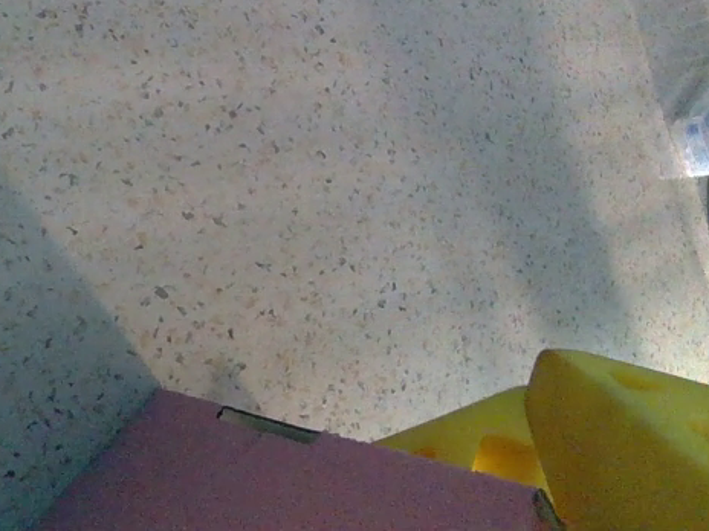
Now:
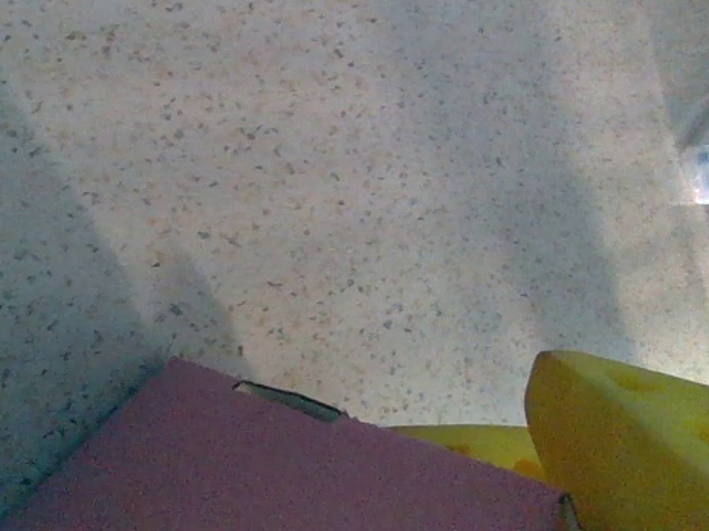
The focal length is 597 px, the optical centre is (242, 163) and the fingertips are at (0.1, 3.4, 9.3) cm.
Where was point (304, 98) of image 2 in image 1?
[286, 75]
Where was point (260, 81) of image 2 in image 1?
[240, 58]
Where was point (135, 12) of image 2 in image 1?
out of view
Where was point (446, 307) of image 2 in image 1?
[441, 285]
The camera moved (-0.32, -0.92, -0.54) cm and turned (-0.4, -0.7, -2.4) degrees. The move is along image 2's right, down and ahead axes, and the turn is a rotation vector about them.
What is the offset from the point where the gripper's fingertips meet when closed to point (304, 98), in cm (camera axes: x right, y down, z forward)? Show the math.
Match in image 1: (286, 75)
Lens distortion: small
Corrected for the turn = (286, 75) rotated by (0.4, 0.7, 2.4) degrees = (297, 73)
Parallax in y = 73 - 98 = -25 px
Pixels from centre = 73 - 163 = -90 px
Depth = (focal length · move down - pixels from centre · move ahead) / parallax = (597 · (-0.92) - (-90) · (-0.54)) / (-25) = (-549.24 - 48.6) / (-25) = -597.84 / (-25) = 23.9 cm
Right of the camera = (x - centre x) · depth / focal length = (304 - 242) · 23.9 / 597 = 2.5 cm
Down from the camera = (y - centre y) · depth / focal length = (98 - 163) · 23.9 / 597 = -2.6 cm
Offset = (right, down, depth) - fingertips = (2.5, -2.6, 23.9) - (0.1, 3.4, 9.3) = (2.4, -6.0, 14.6) cm
Between the fingers? no
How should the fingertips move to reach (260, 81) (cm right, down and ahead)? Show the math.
Match in image 1: (240, 58)
Lens distortion: small
Corrected for the turn = (240, 58) rotated by (0.4, 0.7, 2.4) degrees = (252, 54)
Parallax in y = 54 - 81 = -27 px
Pixels from centre = 54 - 163 = -109 px
Depth = (focal length · move down - pixels from centre · move ahead) / parallax = (597 · (-0.92) - (-109) · (-0.54)) / (-27) = (-549.24 - 58.86) / (-27) = -608.1 / (-27) = 22.5 cm
Right of the camera = (x - centre x) · depth / focal length = (260 - 242) · 22.5 / 597 = 0.7 cm
Down from the camera = (y - centre y) · depth / focal length = (81 - 163) · 22.5 / 597 = -3.1 cm
Offset = (right, down, depth) - fingertips = (0.7, -3.1, 22.5) - (0.1, 3.4, 9.3) = (0.6, -6.5, 13.2) cm
Between the fingers? no
